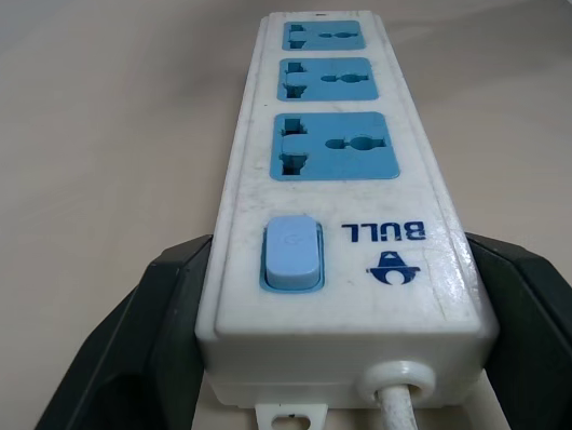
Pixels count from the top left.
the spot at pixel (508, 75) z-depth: 8 inches
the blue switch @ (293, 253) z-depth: 3 inches
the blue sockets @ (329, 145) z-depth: 5 inches
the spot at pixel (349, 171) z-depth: 4 inches
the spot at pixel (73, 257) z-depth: 5 inches
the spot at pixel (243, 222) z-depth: 4 inches
